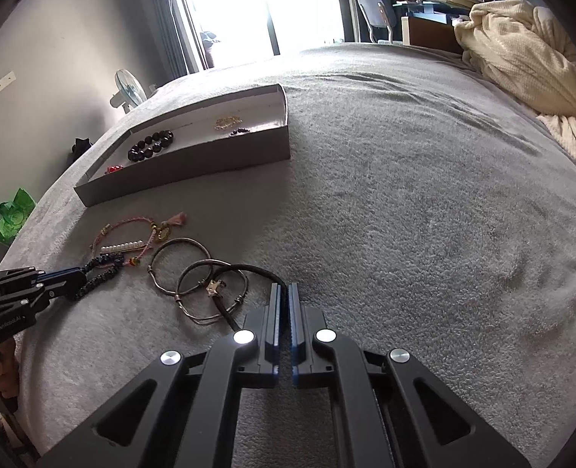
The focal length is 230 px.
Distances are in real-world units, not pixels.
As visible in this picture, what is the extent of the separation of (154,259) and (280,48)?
279.0 cm

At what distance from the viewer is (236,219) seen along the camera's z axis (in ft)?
0.561

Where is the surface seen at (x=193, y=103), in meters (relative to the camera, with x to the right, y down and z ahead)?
(-0.156, -0.220, 0.326)

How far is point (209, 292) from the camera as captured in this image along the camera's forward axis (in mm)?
131

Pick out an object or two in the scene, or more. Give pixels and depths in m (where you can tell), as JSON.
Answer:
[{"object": "black cord bracelet", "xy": [262, 272]}, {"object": "fan", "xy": [127, 86], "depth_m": 1.169}, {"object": "green bag", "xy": [13, 214]}]

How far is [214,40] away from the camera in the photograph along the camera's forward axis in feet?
6.649

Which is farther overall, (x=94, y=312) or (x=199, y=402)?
(x=94, y=312)

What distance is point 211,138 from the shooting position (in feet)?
0.930

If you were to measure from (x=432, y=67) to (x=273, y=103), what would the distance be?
0.678m

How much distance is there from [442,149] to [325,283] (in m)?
0.199

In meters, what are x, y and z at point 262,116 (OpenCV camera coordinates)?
(-0.035, -0.168, 0.303)

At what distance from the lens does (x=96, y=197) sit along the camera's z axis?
22.4 cm

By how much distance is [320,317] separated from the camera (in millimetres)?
93

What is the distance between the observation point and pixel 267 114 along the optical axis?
11.98 inches

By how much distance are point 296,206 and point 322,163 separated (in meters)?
0.057

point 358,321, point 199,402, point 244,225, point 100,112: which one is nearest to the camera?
point 199,402

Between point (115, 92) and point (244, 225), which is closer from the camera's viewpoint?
point (244, 225)

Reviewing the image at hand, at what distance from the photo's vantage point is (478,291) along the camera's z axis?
0.102m
